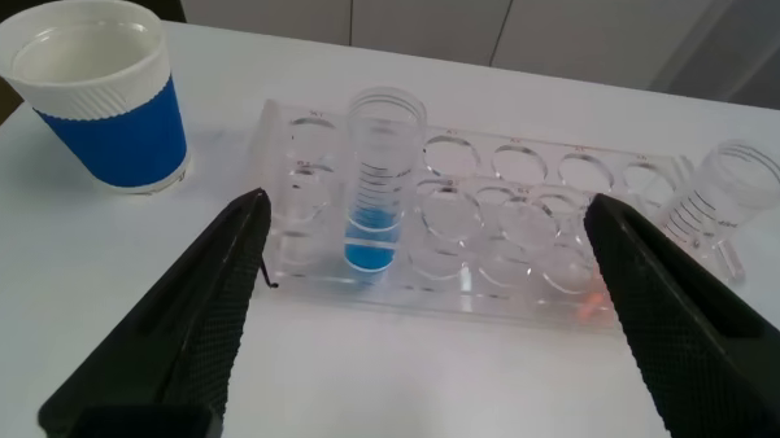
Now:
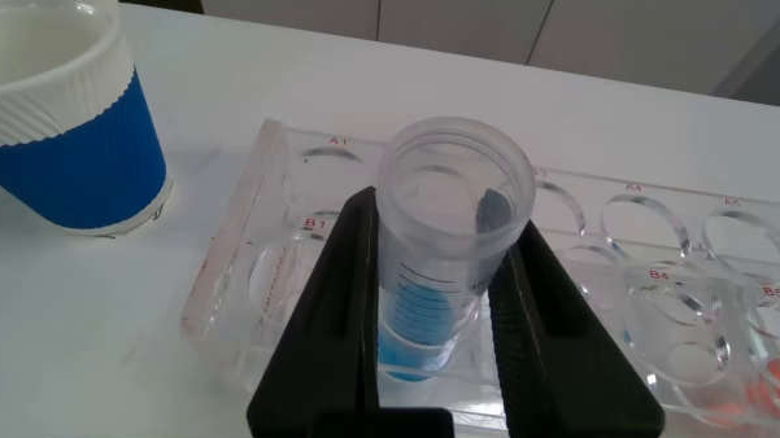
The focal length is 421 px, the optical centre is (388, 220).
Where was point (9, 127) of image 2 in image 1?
[98, 107]
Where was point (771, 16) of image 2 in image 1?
[689, 23]
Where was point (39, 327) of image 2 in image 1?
[102, 255]
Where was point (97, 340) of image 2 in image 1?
[146, 263]
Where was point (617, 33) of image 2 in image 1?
[565, 36]
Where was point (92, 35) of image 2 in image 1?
[145, 45]
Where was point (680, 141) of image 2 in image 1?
[582, 122]
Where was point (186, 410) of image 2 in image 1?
hidden
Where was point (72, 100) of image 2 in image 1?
[137, 88]
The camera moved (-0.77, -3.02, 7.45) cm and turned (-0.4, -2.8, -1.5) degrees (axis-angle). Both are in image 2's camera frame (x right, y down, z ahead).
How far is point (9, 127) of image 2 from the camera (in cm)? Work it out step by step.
Match in image 1: (98, 107)
Lens distortion: small
With the camera's turn undone = (98, 107) rotated by (0.4, 2.8, 1.5) degrees = (130, 100)
Shift in x = 130 - 9 = 121 px
Pixels from centre = 130 - 388 = -258 px
Depth = (focal length × move right - pixels from centre × move ahead) / shift = (421 × (-0.77) - (-258) × 7.45) / 121 = (-324.17 - (-1922.1)) / 121 = 1597.93 / 121 = 13.2 cm
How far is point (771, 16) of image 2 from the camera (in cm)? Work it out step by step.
Match in image 1: (689, 23)
Lens distortion: small
With the camera's turn undone = (689, 23) rotated by (0.4, 2.8, 1.5) degrees = (728, 20)
Shift in x = 728 - 771 = -43 px
Pixels from centre = 728 - 388 = 340 px
Depth = (focal length × move right - pixels from centre × move ahead) / shift = (421 × (-0.77) - 340 × 7.45) / (-43) = (-324.17 - 2533) / (-43) = -2857.17 / (-43) = 66.4 cm
